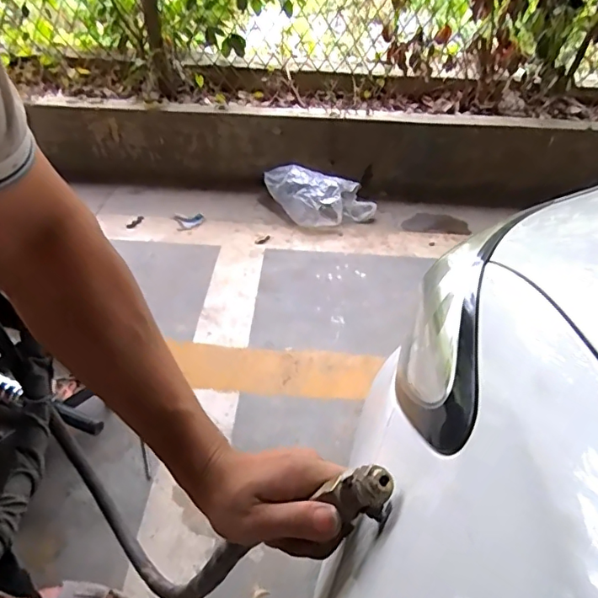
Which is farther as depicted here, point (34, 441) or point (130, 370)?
point (34, 441)

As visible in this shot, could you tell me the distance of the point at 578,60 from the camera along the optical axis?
1.53m

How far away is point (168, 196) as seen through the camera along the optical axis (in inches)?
68.35

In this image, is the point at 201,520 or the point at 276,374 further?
the point at 276,374

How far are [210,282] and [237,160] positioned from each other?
1.636 ft

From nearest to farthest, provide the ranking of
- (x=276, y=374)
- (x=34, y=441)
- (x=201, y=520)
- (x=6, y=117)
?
(x=6, y=117) < (x=34, y=441) < (x=201, y=520) < (x=276, y=374)

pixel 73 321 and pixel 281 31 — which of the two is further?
pixel 281 31

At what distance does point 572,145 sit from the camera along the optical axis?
159.6 cm

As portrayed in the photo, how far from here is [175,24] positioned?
1.65m

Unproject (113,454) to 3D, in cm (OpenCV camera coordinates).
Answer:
(-39.3, 32.9, 108.1)

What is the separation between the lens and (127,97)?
5.771 feet

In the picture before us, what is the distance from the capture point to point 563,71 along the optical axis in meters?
1.57

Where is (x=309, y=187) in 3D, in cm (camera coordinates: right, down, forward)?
(3.4, -36.2, 165.9)

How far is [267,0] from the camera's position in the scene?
153.1 centimetres

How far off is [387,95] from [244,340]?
1035mm

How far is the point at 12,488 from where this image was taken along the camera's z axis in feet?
2.49

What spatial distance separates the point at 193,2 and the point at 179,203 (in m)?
0.62

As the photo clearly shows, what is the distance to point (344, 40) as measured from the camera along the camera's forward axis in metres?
1.71

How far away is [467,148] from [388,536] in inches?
62.31

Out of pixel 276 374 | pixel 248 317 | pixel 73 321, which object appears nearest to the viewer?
pixel 73 321

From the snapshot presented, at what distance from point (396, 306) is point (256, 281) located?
16.63 inches

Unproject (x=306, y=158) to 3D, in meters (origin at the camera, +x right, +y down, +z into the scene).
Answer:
(0.025, -0.489, 1.782)

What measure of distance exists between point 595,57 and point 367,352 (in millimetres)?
1176
